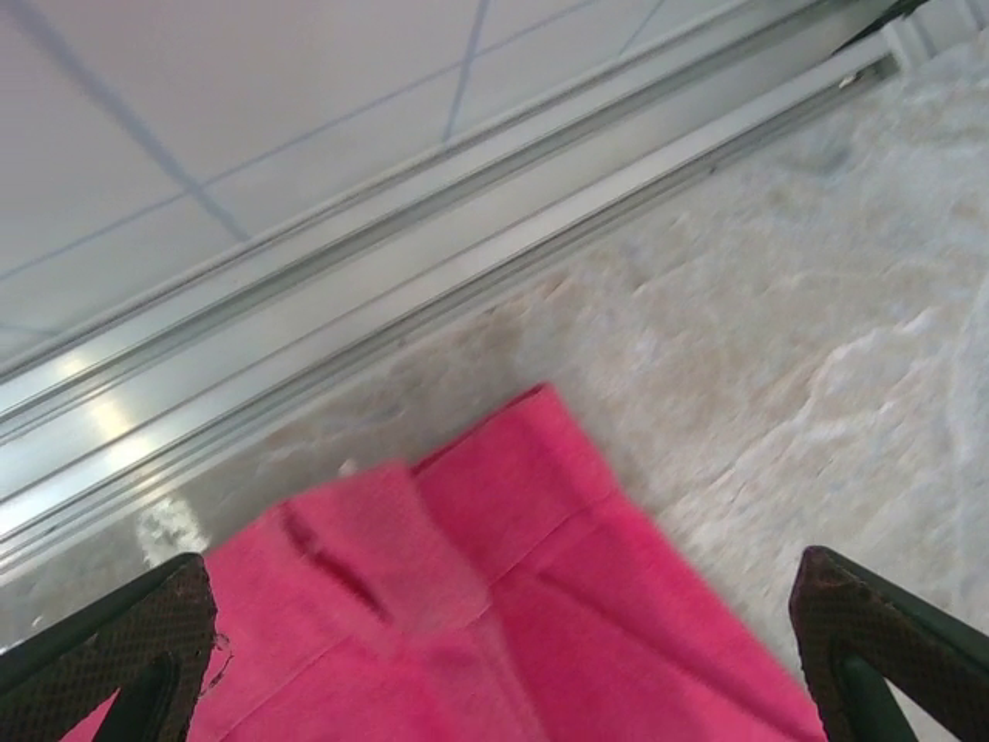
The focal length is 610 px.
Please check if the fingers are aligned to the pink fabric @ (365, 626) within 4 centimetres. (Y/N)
N
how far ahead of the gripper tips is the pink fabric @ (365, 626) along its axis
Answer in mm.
Projected onto the approach axis, the distance from the fingertips to the pink fabric @ (365, 626) comes to 34 millimetres.
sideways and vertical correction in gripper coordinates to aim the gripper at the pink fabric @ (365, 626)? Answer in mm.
In the end effector's frame, pointing the fingers straight at the pink fabric @ (365, 626) calls for a shift of 33 millimetres to the left and 50 millimetres down.
